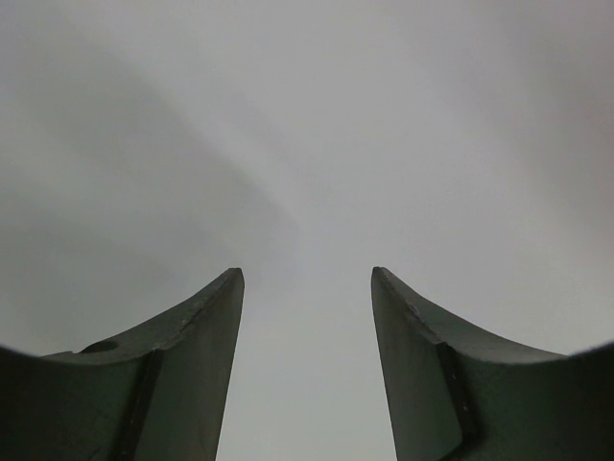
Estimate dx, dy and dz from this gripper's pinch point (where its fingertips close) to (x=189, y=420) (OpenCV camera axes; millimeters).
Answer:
(-26, 26, -64)

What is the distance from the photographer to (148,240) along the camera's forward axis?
0.724 ft

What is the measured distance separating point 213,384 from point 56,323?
6.21 inches

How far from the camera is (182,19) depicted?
0.218 meters

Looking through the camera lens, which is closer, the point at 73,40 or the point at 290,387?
the point at 73,40

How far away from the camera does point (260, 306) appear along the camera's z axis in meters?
0.240

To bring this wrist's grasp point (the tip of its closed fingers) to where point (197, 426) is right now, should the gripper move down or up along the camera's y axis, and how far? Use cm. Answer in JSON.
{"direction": "down", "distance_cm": 3.0}

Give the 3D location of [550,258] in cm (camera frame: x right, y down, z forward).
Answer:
(19.1, 2.3, 29.7)

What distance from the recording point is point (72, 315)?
213 millimetres

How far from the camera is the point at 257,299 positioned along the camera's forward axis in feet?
0.785

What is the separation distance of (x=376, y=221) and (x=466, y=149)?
0.087 m

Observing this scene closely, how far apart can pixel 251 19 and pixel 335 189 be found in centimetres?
11.5

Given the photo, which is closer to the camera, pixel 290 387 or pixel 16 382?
pixel 16 382

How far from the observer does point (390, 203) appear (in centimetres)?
25.8

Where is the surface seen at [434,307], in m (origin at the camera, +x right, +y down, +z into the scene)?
(0.034, 0.021, 0.102)

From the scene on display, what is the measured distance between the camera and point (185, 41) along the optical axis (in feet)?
0.719

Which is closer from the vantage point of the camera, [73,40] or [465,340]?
[465,340]

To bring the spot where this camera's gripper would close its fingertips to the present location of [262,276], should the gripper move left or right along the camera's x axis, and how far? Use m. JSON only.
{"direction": "left", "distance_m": 0.029}

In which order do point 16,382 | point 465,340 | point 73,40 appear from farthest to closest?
point 73,40
point 465,340
point 16,382

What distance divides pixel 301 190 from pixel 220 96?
0.075 metres

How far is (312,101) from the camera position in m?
0.240

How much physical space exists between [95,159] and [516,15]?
0.996ft

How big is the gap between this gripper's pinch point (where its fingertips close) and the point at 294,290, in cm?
9.8

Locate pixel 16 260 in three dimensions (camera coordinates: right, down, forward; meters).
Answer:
(-0.161, 0.017, 0.205)

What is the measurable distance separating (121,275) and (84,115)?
9.2 centimetres

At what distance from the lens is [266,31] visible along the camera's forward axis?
9.06 inches

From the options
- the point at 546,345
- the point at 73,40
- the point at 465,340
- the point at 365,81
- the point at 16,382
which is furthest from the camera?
the point at 546,345
